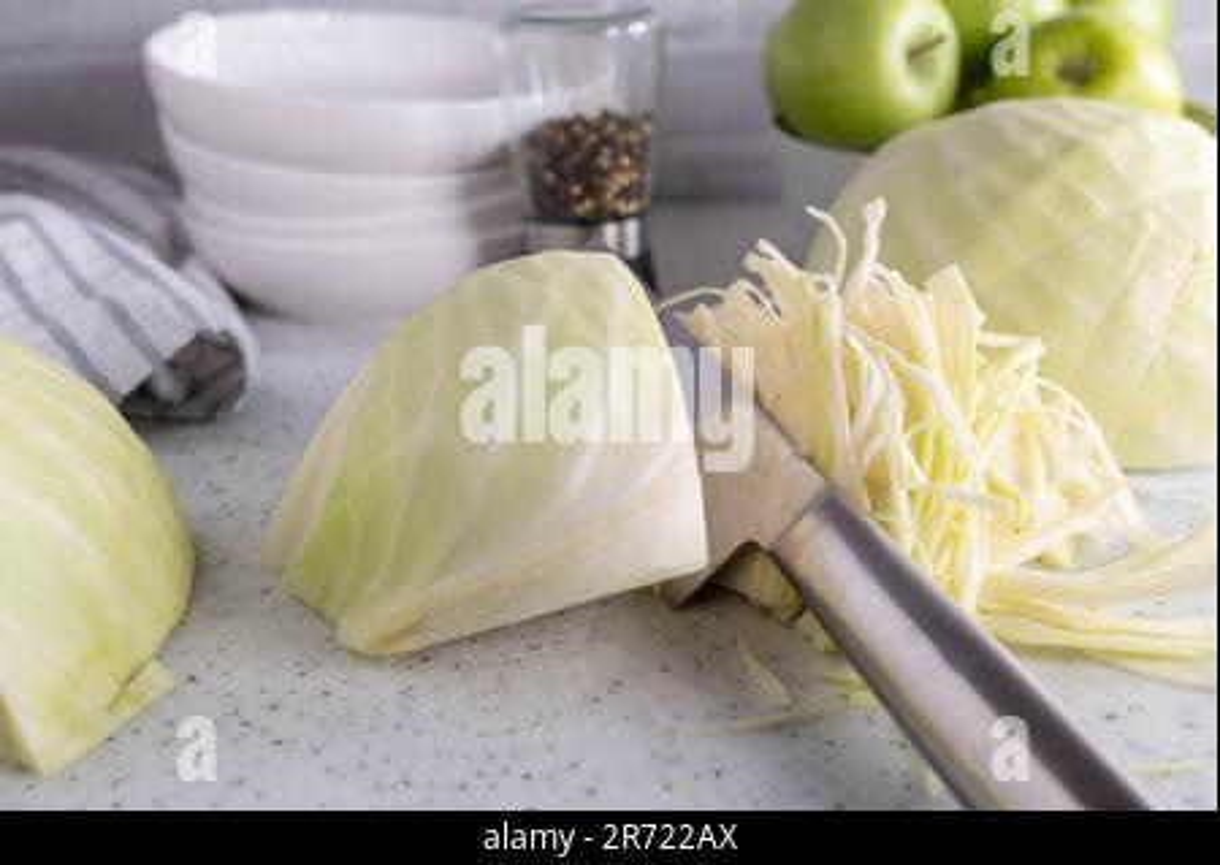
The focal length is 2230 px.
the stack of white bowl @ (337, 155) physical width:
16.5 cm
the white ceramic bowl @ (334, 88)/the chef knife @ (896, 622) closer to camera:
The chef knife
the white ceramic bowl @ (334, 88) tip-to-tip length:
16.1 cm
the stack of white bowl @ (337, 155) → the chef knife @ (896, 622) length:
39.0 cm
